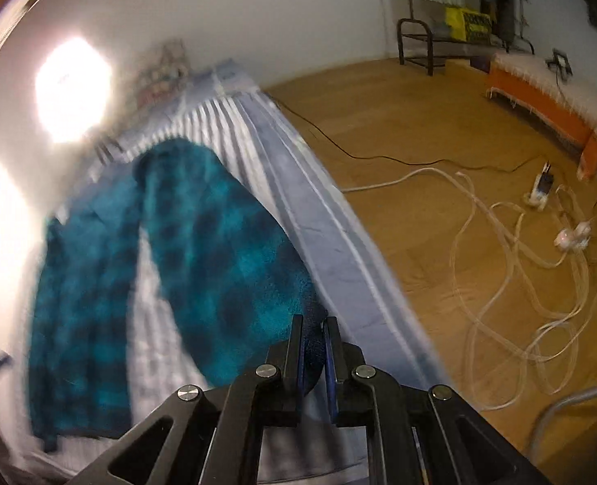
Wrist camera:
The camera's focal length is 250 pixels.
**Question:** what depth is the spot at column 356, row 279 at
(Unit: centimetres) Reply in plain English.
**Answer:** Around 21.1 cm.

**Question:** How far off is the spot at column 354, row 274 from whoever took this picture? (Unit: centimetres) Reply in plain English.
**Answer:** Depth: 21.4 cm.

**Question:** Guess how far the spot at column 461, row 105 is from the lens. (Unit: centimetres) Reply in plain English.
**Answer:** It's about 89.5 cm away.

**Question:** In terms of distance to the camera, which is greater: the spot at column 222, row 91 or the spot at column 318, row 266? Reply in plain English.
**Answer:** The spot at column 222, row 91 is the more distant one.

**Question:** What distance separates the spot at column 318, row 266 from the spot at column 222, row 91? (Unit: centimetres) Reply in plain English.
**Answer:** My estimate is 71.4 cm.

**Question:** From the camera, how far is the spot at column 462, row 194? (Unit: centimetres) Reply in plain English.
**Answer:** The camera is 61.0 cm from the spot at column 462, row 194.

